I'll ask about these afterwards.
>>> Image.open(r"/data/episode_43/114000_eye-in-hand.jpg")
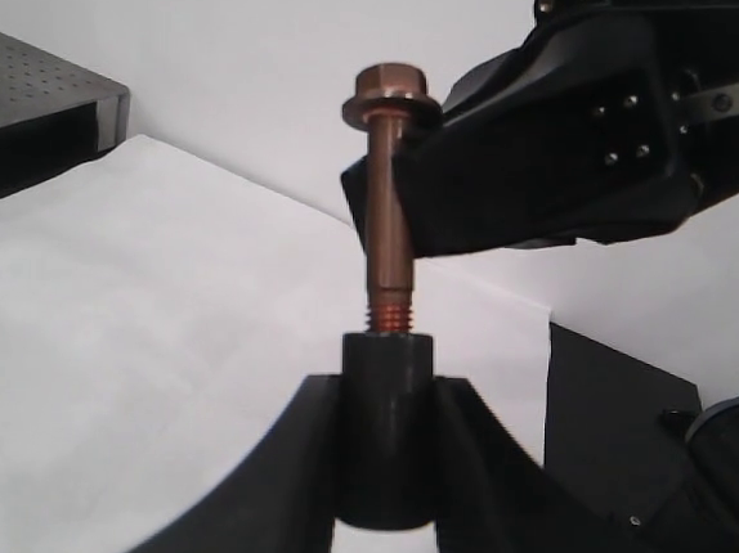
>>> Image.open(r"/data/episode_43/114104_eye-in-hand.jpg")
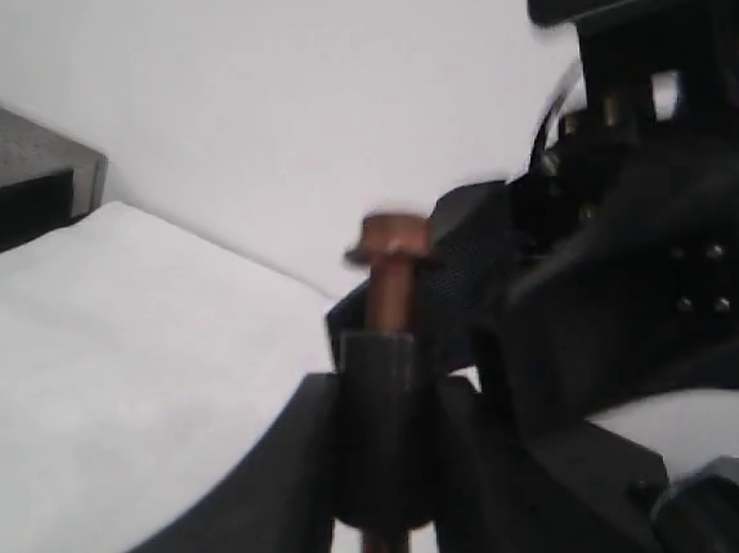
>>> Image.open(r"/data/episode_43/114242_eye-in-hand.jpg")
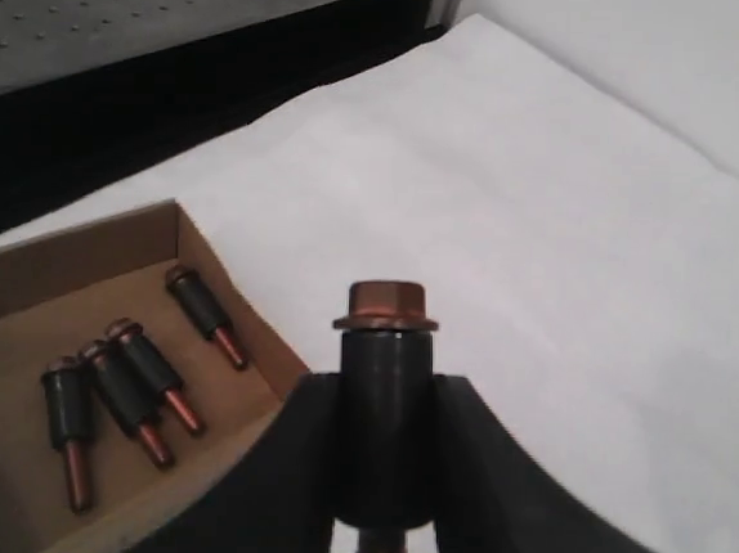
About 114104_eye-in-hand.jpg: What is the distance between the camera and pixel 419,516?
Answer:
~4.2 inches
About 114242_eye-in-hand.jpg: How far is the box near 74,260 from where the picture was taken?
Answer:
~13.1 inches
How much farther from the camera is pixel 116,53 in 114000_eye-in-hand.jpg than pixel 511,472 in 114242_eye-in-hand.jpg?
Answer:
27.1 inches
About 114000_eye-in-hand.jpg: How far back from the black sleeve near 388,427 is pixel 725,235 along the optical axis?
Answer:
~21.3 inches
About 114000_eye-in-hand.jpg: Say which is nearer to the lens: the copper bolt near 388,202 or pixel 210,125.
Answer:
The copper bolt near 388,202
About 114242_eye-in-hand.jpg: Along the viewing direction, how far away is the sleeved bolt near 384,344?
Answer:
~4.3 inches
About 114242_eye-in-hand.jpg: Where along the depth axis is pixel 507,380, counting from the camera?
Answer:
~15.3 inches
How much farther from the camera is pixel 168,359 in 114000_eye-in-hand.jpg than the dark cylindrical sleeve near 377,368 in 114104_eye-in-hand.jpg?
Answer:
16.3 inches
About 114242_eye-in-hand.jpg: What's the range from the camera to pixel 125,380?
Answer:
~12.3 inches
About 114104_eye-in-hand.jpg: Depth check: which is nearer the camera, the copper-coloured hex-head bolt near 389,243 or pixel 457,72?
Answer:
The copper-coloured hex-head bolt near 389,243
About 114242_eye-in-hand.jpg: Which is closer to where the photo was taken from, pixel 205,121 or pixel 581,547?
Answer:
Pixel 581,547
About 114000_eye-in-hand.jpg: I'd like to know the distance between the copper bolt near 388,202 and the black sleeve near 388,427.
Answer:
~1.7 inches
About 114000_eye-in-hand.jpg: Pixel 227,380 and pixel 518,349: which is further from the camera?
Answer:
Pixel 518,349
